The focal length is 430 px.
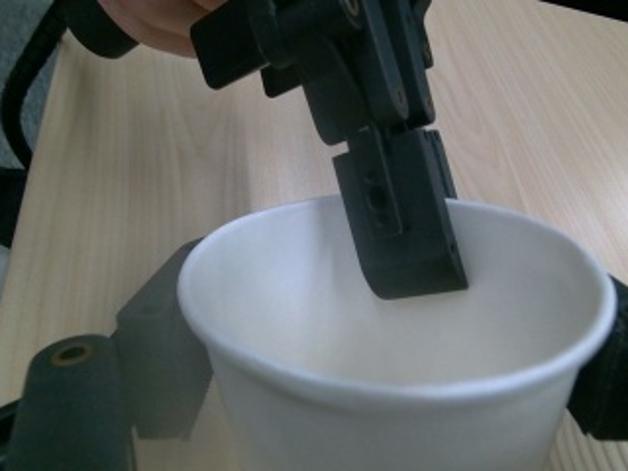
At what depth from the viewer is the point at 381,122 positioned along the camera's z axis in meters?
0.088

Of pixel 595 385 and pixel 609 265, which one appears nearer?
pixel 595 385

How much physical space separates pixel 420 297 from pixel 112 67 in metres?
0.223

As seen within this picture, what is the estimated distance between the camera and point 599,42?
0.426 metres

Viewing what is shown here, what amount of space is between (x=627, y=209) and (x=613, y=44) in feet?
0.831

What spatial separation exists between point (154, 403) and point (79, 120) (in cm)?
19.0

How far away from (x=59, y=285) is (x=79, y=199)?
42 millimetres

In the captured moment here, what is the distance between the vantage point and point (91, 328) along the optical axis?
16.3 centimetres

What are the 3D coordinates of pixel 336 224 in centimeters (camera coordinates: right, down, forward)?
(0.5, -0.2, 9.6)

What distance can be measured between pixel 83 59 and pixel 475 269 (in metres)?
0.240

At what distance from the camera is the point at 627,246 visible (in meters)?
0.265

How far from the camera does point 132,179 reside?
20.2 cm

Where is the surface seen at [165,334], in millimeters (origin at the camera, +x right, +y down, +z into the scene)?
(-24, 16, 69)

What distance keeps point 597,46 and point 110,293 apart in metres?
0.494

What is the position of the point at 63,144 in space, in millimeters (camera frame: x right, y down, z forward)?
(-117, -43, 204)

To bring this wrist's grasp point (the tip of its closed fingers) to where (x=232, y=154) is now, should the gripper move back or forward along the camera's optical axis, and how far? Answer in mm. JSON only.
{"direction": "forward", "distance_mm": 112}

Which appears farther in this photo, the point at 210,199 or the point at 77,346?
the point at 210,199

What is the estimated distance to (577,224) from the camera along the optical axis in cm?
26.3

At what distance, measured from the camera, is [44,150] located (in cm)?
20.0

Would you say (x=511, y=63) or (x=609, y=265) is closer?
(x=609, y=265)

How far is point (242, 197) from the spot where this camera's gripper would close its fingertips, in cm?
11.3

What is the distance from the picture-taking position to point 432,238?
0.266ft

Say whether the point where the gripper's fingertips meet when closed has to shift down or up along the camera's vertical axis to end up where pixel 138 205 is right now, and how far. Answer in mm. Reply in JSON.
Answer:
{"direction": "up", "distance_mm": 20}

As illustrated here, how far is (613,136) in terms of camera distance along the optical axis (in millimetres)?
333

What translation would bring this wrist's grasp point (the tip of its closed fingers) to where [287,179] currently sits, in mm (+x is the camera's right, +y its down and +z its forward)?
(-27, -36, 111)

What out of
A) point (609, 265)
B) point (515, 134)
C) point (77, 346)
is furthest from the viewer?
point (515, 134)

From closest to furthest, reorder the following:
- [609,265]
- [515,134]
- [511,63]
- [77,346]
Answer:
[77,346] → [609,265] → [515,134] → [511,63]
